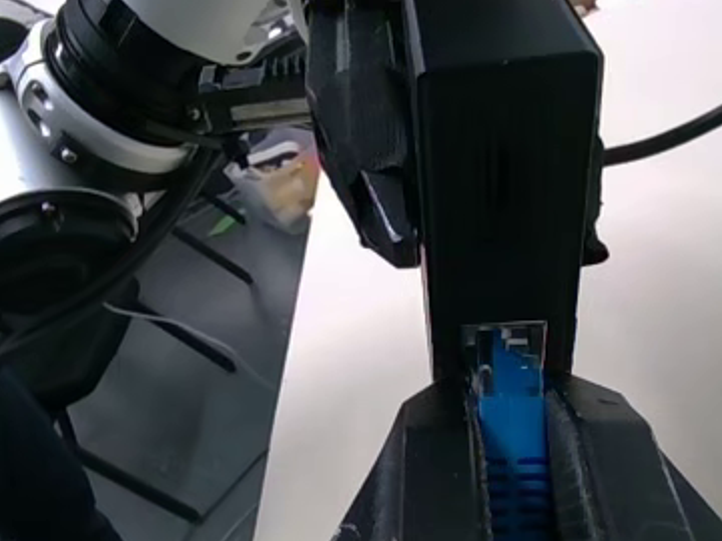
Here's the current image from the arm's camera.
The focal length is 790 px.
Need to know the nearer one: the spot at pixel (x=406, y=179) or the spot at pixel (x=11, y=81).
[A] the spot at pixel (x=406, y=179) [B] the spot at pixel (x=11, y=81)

A

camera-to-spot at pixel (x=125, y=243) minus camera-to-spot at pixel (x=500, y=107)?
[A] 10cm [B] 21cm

B

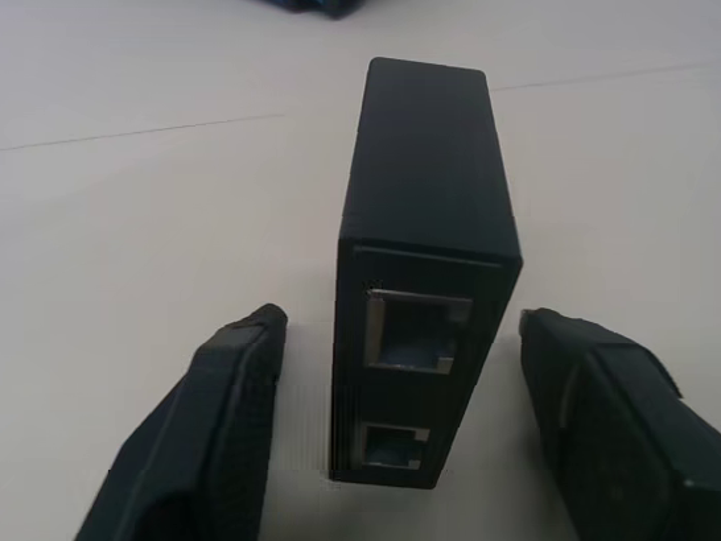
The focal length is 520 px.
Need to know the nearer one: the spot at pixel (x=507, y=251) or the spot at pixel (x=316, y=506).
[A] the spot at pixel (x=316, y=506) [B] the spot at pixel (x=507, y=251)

B

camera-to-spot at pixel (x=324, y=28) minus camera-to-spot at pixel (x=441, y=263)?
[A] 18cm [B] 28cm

A

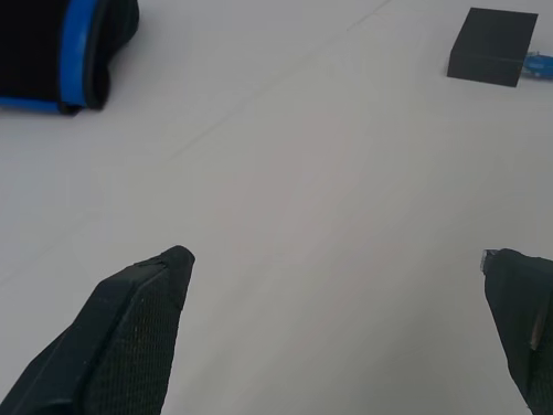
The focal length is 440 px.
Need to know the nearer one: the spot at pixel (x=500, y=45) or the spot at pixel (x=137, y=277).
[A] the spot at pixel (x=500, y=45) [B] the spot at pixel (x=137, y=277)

B

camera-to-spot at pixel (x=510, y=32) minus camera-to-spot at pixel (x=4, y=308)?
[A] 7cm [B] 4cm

B

